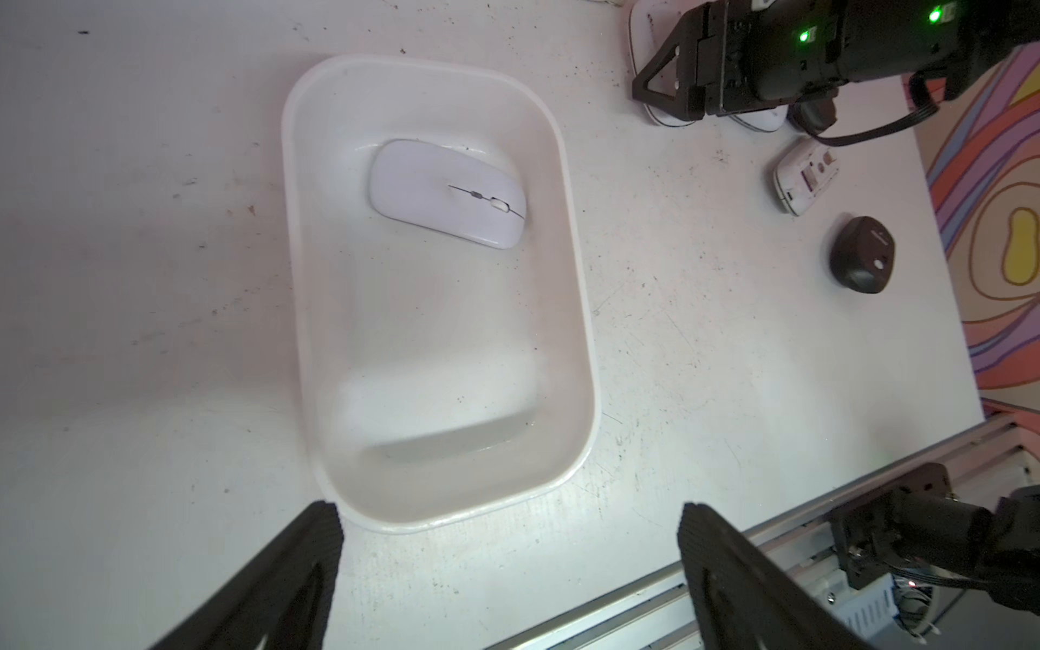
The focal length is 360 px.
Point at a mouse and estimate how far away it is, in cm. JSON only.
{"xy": [444, 193], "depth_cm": 24.8}
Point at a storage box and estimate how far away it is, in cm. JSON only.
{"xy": [577, 316], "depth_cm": 23.5}
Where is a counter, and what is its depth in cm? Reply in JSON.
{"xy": [141, 281], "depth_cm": 21.0}
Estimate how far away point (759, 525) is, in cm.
33.8
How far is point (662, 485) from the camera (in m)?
0.308
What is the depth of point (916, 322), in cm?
45.8
